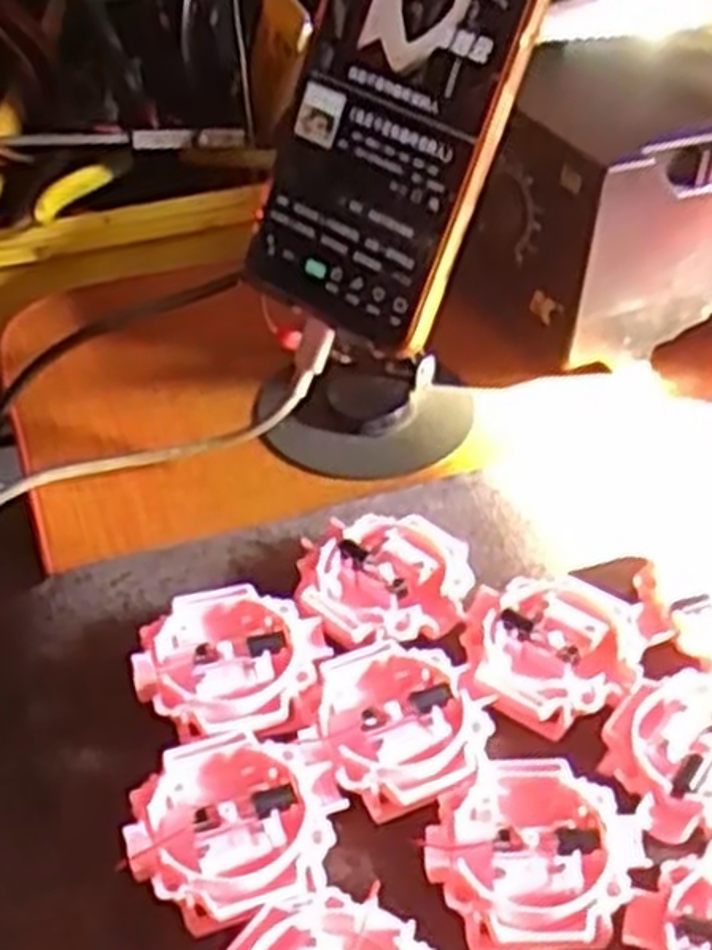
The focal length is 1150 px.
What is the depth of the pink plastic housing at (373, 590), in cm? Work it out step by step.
Edges: (296, 583), (475, 583)
Physical size ~ 5.7 cm
Apparent size = 475 - 296 = 179 px
Depth = focal length * physical size / apparent size = 1150 * 5.7 / 179 = 36.6 cm
